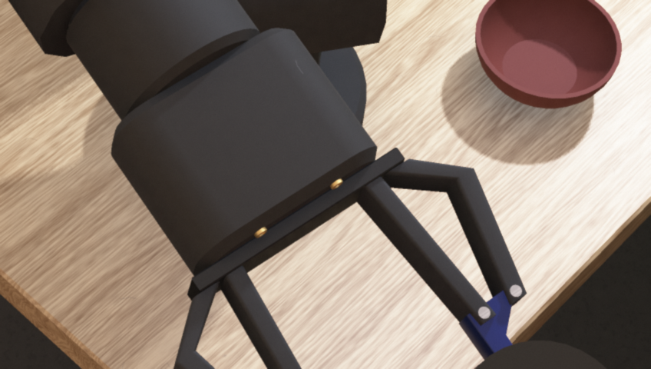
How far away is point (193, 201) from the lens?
586mm

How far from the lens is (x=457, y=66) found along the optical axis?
3.291 ft

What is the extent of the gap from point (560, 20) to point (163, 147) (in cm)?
47.6

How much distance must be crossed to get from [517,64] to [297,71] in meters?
0.42

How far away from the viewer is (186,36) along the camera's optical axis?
0.59 metres

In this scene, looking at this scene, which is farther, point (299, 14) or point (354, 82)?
point (354, 82)

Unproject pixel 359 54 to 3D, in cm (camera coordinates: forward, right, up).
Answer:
(100.2, 2.1, 7.9)

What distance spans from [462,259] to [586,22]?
0.592 ft

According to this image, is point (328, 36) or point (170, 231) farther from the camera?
point (328, 36)

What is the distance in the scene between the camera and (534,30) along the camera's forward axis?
1014mm

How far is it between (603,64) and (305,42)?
0.23m

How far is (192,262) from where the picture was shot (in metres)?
0.60

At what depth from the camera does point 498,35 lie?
3.295 ft

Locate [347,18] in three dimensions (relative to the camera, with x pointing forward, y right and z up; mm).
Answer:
(829, 11, 84)

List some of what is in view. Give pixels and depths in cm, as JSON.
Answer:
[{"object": "bowl", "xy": [547, 49], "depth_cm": 101.0}]

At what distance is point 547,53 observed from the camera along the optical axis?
1.01m

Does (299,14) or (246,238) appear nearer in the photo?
(246,238)

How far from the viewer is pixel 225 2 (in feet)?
2.00
